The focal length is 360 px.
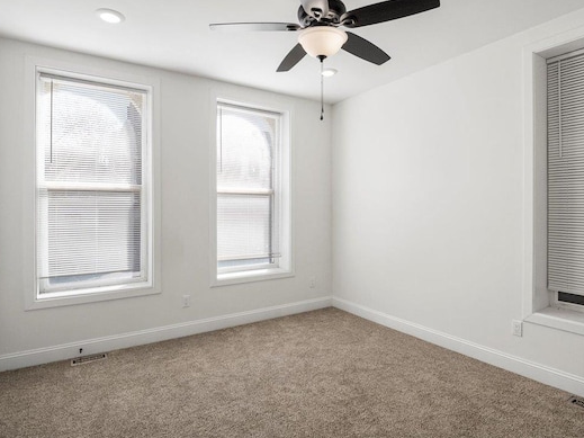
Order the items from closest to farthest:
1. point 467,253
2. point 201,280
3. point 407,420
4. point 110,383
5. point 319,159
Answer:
point 407,420 → point 110,383 → point 467,253 → point 201,280 → point 319,159

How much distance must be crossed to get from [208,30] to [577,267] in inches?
131

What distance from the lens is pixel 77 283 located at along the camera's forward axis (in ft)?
10.8

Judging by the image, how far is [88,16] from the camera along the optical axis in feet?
8.36

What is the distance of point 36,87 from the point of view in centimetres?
300

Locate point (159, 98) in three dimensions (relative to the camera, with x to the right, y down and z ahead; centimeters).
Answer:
(-131, -119, 353)

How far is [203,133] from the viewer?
150 inches

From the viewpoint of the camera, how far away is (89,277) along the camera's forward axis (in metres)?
3.35

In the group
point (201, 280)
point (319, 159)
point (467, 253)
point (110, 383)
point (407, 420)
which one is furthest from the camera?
point (319, 159)

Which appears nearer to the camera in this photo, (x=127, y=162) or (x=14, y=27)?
(x=14, y=27)

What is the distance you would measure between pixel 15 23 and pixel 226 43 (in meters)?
1.54

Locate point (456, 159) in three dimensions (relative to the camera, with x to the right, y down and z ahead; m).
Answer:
(1.51, -0.55, 3.31)

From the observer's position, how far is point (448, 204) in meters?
3.39

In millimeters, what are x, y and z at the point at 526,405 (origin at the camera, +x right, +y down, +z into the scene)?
(1547, 1235, 2406)

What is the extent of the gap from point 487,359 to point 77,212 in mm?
3818

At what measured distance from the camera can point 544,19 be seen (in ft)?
8.57

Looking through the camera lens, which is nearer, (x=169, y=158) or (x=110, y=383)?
(x=110, y=383)

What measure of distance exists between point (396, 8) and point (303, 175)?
9.02ft

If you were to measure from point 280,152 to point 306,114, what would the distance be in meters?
0.60

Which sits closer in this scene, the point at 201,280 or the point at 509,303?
the point at 509,303

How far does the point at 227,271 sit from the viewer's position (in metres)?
4.17

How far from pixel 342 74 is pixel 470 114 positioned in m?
1.29

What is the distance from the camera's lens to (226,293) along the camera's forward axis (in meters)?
3.97
